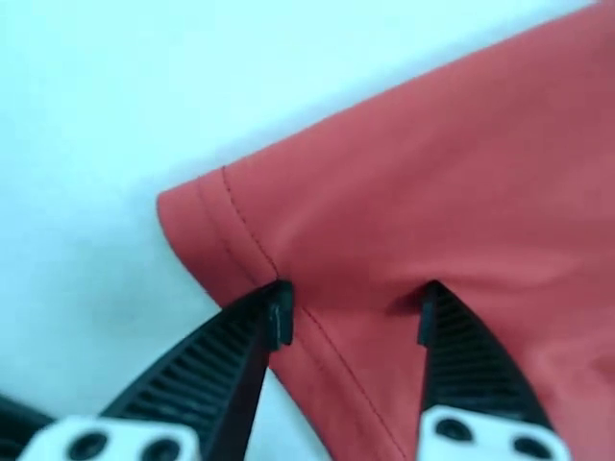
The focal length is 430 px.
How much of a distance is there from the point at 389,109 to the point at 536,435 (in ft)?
0.249

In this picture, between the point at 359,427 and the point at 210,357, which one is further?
the point at 359,427

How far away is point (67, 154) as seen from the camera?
10.9cm

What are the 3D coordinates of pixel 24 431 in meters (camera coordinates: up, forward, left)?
(-0.065, 0.140, 0.092)

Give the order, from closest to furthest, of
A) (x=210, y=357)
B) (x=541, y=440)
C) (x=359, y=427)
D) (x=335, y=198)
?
(x=541, y=440) → (x=210, y=357) → (x=335, y=198) → (x=359, y=427)

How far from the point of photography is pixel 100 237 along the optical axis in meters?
0.119

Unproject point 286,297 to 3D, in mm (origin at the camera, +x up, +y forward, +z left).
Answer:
(-18, 121, 6)

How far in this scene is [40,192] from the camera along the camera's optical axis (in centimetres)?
11.4

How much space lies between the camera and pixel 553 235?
0.421 feet

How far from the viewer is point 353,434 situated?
0.490 feet

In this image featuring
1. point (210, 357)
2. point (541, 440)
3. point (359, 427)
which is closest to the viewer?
point (541, 440)

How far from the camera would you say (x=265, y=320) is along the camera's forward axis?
4.58 inches

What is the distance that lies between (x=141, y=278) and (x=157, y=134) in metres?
0.042

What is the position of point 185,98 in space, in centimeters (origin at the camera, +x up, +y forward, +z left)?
(3.2, 10.4, 2.9)

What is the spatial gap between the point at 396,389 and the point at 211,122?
0.333 ft

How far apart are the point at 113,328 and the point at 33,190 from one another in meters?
0.046

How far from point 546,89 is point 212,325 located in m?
0.102

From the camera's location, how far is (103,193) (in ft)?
0.374

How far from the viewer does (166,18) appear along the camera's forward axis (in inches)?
3.79

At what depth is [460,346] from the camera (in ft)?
0.320

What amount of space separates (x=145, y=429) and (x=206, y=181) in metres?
0.061

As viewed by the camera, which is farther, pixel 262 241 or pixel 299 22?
pixel 262 241

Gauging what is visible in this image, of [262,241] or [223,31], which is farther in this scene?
[262,241]
